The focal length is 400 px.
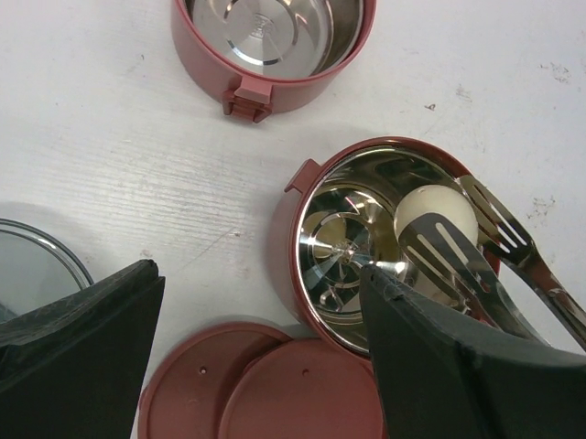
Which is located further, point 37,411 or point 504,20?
point 504,20

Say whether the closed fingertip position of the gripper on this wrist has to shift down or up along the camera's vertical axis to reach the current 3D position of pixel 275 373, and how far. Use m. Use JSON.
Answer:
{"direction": "down", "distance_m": 0.101}

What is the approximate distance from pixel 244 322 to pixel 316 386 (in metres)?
0.078

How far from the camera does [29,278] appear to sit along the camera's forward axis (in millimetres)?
263

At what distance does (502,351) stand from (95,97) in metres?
0.314

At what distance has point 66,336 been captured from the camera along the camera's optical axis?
8.0 centimetres

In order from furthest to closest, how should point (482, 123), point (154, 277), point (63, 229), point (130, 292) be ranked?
1. point (482, 123)
2. point (63, 229)
3. point (154, 277)
4. point (130, 292)

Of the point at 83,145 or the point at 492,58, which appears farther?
the point at 492,58

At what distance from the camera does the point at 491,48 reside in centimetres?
39.8

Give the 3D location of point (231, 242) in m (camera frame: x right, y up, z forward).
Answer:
(-0.050, -0.019, 0.315)

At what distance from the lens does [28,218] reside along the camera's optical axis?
0.275m

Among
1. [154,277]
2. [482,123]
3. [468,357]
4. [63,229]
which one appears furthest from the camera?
[482,123]

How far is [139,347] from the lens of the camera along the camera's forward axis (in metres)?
0.123

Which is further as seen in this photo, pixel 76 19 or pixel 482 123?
pixel 482 123

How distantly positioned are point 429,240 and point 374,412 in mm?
177

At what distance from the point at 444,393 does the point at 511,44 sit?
0.433m

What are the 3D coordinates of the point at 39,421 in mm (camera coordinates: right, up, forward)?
(-48, -38, 71)

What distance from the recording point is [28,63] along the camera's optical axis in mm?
282

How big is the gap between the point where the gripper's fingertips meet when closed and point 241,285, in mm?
172

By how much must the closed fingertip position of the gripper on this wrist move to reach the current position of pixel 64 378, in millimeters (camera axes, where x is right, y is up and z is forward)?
(-34, -14, -70)

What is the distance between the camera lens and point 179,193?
1.005 ft

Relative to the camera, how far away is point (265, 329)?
30.8cm

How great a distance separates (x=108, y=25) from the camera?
11.82 inches

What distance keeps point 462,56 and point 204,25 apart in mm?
245

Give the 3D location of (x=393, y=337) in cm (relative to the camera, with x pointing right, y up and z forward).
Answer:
(2.7, -3.2, 10.8)

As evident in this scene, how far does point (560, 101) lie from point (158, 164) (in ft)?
1.320

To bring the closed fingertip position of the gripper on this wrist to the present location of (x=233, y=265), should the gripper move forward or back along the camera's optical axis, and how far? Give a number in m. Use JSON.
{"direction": "forward", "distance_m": 0.166}
